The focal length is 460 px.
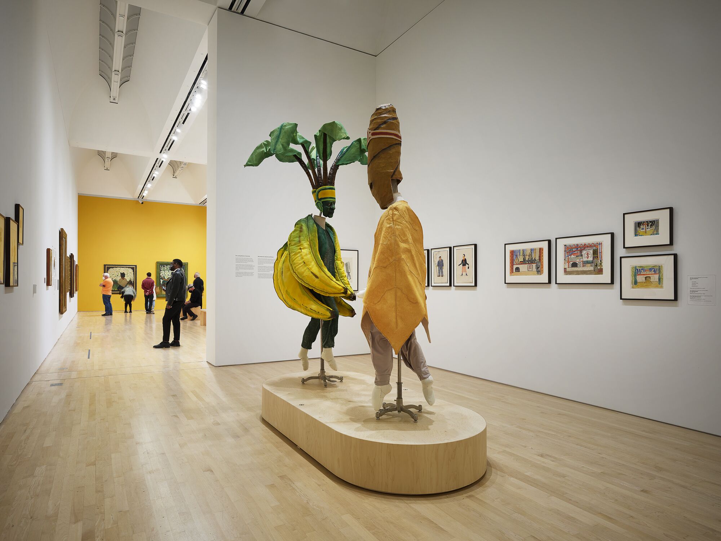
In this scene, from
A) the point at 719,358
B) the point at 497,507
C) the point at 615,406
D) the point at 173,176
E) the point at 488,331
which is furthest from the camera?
the point at 173,176

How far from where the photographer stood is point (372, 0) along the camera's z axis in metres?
8.66

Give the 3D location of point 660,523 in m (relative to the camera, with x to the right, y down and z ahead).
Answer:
(1.72, 1.45, 2.61)

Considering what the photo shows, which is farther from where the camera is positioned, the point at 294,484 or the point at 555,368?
the point at 555,368

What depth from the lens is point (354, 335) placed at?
882 centimetres

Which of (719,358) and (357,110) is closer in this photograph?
(719,358)

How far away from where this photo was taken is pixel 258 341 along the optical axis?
774 cm

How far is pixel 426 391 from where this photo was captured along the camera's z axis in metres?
3.46

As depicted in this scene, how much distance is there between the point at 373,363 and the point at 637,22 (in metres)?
4.55

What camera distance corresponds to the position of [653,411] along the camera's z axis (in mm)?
4598

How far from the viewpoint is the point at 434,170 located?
25.1ft

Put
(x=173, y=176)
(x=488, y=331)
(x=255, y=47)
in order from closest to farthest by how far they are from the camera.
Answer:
(x=488, y=331)
(x=255, y=47)
(x=173, y=176)

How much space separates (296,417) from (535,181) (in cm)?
422

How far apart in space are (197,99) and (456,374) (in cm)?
849

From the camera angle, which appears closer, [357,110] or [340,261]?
[340,261]

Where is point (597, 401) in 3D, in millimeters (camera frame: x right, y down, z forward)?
(2659, 1464, 5105)

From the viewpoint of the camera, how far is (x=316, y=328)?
4.84 m

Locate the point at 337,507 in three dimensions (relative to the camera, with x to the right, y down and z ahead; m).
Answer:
(-0.14, 1.45, 2.80)

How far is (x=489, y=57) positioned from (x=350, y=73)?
326 cm

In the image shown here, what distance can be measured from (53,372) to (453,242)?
6359mm

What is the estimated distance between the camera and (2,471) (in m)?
3.25

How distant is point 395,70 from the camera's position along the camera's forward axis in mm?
8812

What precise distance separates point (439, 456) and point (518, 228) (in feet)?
13.1
